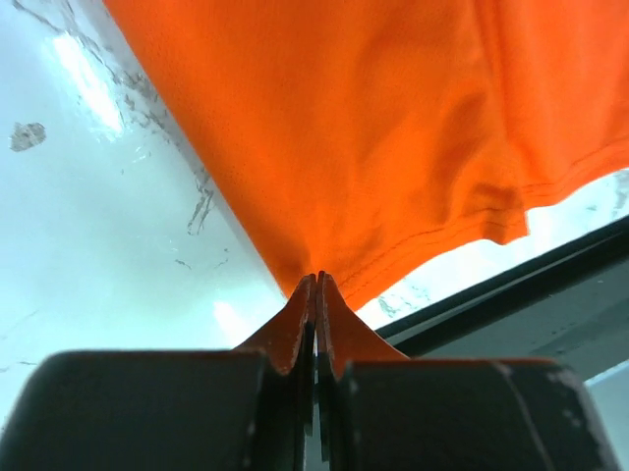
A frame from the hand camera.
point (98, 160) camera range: 12.0 centimetres
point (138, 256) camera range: 13.9 centimetres
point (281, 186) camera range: 13.9 centimetres
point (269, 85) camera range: 12.2 centimetres
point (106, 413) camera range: 3.1 centimetres
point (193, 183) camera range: 13.3 centimetres
